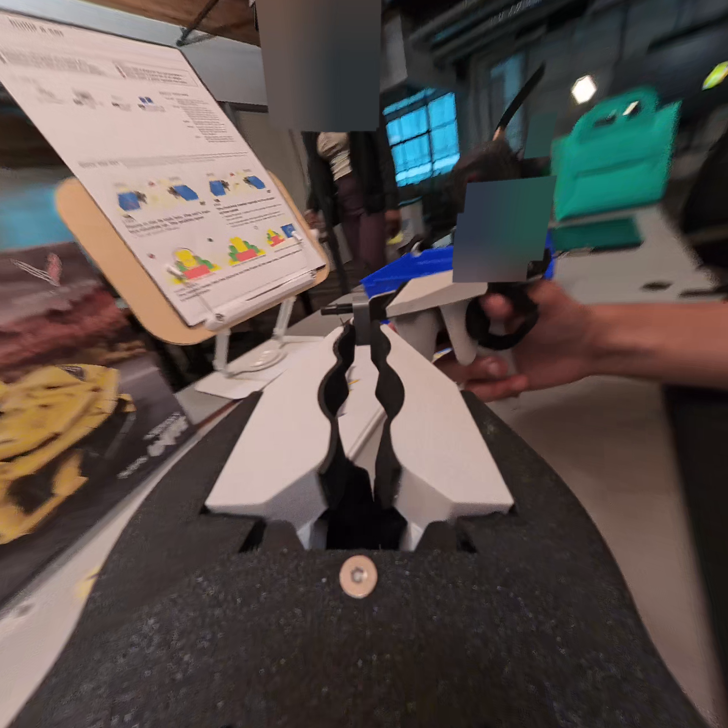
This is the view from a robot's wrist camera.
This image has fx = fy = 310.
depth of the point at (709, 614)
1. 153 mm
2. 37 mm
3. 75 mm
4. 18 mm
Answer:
1.
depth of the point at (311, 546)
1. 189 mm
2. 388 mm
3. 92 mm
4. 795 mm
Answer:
1.
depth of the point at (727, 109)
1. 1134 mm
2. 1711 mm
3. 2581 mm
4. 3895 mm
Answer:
4.
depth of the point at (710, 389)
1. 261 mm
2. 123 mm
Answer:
1.
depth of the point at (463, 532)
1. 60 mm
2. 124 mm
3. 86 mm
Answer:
1.
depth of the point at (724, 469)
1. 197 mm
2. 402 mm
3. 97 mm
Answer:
1.
